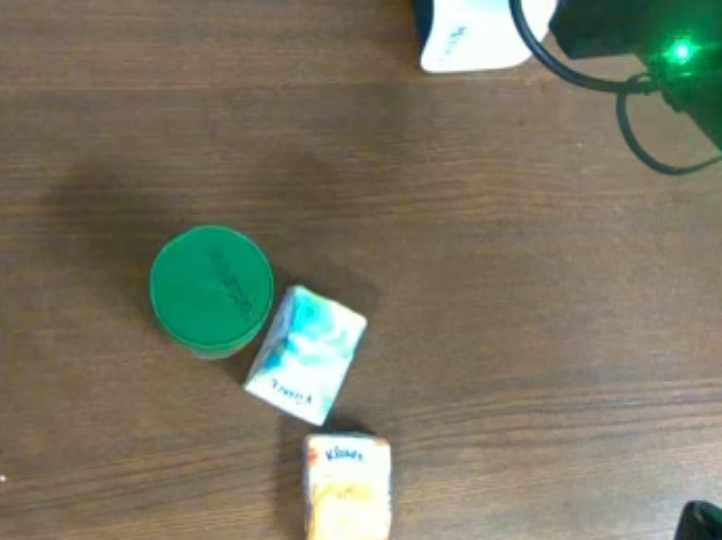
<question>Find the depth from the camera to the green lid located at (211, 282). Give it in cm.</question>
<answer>36.3 cm.</answer>
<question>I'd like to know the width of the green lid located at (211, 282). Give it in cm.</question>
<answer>I'd say 6.4 cm.</answer>
